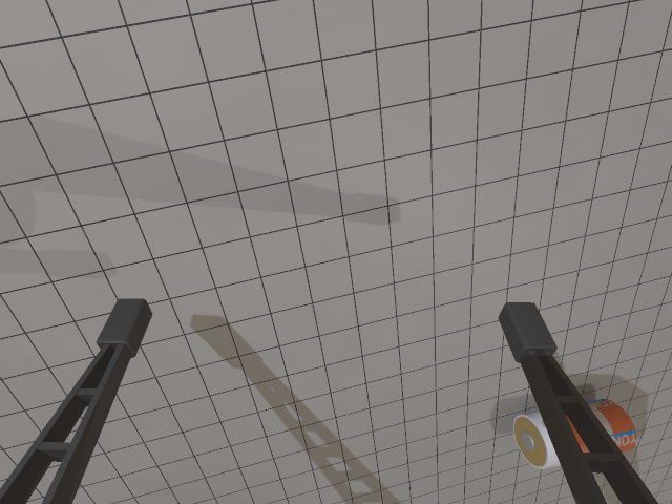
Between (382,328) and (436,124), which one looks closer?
(436,124)

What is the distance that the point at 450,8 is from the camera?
0.387 feet

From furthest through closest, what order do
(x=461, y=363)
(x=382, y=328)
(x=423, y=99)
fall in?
1. (x=461, y=363)
2. (x=382, y=328)
3. (x=423, y=99)

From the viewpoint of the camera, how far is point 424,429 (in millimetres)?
205

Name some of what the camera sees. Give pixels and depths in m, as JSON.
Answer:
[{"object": "battery", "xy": [542, 446], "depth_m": 0.198}]

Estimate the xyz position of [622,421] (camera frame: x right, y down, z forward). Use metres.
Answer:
(0.143, 0.085, 0.205)

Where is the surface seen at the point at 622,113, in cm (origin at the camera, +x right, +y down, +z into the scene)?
(10.3, -5.0, 14.8)

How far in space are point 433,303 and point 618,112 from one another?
0.318ft

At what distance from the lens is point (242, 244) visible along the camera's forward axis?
0.444 feet

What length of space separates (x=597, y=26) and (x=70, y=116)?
0.165m

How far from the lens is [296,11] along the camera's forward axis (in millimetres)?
108

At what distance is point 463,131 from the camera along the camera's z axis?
0.447 feet

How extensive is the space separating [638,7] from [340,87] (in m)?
0.101

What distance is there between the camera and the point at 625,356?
214mm

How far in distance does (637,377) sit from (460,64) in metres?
0.206

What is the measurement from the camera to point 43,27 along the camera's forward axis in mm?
96

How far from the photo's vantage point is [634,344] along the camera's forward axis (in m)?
0.211

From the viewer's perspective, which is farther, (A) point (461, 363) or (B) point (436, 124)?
(A) point (461, 363)
